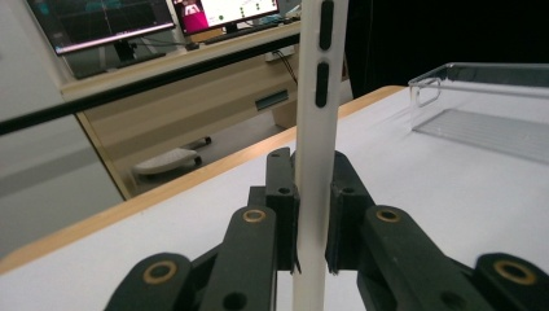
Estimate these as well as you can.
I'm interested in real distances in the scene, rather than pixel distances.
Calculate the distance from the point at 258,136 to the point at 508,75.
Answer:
1881 millimetres
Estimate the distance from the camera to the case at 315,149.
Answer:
80 millimetres
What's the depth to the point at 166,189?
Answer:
472 millimetres
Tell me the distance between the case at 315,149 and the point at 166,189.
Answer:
442 millimetres
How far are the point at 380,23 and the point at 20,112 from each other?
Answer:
1524 millimetres
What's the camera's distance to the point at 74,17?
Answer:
1408 millimetres
